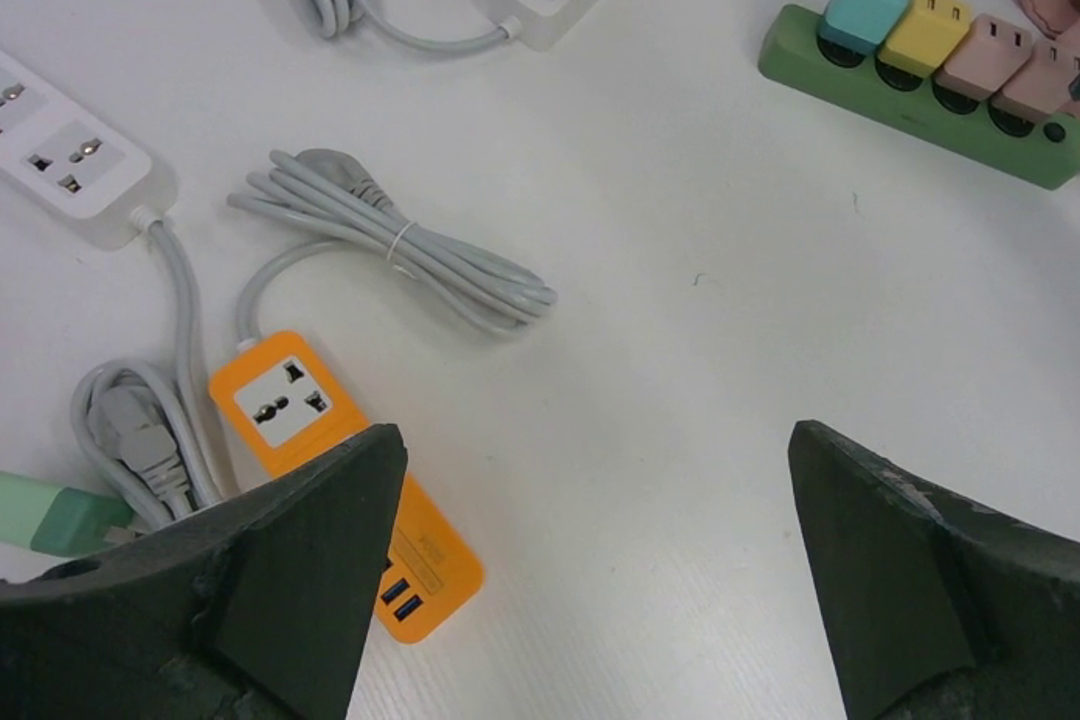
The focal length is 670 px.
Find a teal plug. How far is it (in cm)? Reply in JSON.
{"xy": [53, 519], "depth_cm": 27.2}
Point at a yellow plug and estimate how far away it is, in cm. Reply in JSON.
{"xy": [930, 30], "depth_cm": 43.2}
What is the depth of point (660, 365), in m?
0.392
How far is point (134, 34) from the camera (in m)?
0.395
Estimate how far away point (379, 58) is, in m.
0.423
